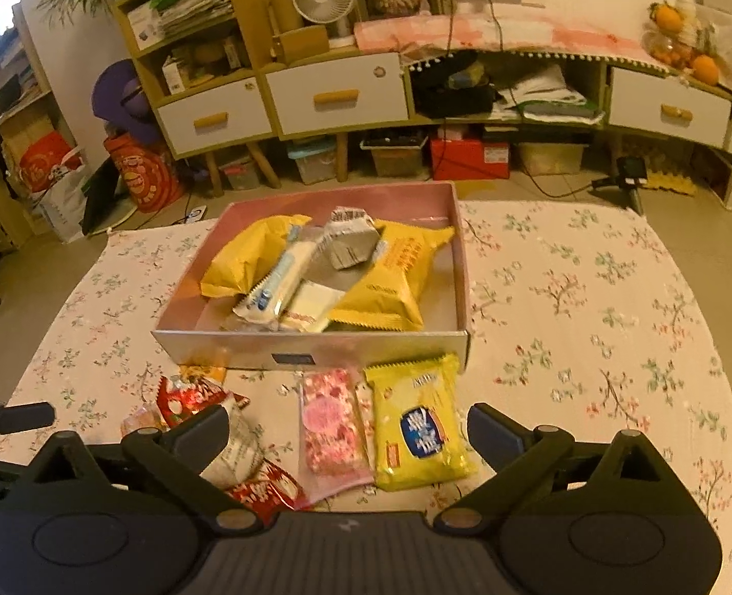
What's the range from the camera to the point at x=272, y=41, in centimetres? Roughly 87 cm from the viewpoint.
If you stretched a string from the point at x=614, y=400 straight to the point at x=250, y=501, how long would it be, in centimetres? Best guess: 26 cm.
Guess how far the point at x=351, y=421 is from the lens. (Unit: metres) 0.23 m from the camera.
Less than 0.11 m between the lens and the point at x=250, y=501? No.
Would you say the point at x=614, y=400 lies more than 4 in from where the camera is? Yes.
